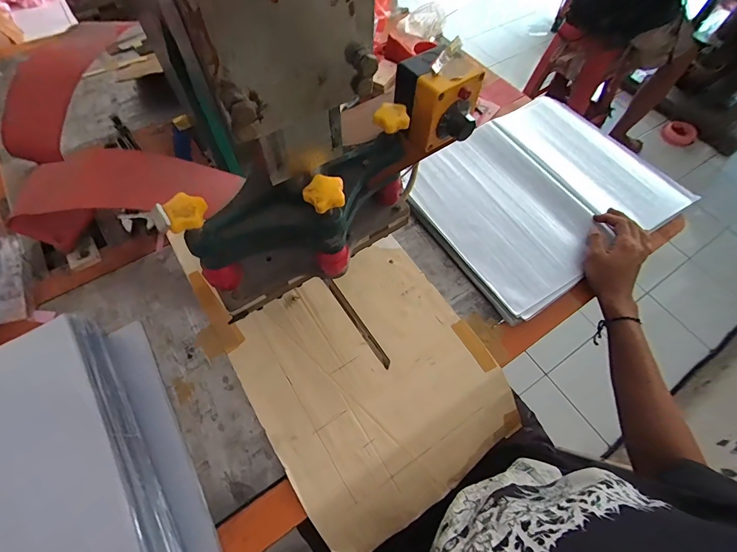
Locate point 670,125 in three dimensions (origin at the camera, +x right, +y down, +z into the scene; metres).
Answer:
(1.405, -0.702, 1.655)

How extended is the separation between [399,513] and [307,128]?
462mm

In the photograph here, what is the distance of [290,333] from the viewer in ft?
1.68

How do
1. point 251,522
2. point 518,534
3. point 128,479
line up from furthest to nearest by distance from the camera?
1. point 251,522
2. point 128,479
3. point 518,534

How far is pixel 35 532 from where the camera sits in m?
0.38

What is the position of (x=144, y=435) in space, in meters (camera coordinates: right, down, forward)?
(-0.276, 0.197, 0.438)

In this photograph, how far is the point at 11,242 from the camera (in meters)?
0.54

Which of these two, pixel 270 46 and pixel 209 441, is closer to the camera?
pixel 270 46

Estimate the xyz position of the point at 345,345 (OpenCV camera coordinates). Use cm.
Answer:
(-3.3, 9.8, 50.1)

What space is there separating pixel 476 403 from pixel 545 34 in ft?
7.68

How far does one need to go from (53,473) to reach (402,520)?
1.371 ft

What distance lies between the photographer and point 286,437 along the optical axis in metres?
0.44

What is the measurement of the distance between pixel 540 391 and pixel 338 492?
1081 mm

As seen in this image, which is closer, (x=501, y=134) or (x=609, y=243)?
(x=609, y=243)

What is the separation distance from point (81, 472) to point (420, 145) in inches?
21.95

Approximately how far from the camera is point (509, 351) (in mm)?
499

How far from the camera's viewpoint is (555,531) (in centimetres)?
26.9

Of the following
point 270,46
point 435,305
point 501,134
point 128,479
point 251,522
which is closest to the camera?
point 270,46

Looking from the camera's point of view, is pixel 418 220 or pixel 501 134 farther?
pixel 501 134

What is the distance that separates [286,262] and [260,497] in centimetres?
28.1

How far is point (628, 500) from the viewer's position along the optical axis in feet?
0.95

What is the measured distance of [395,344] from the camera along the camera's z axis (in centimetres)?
50.2

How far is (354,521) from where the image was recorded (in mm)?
426
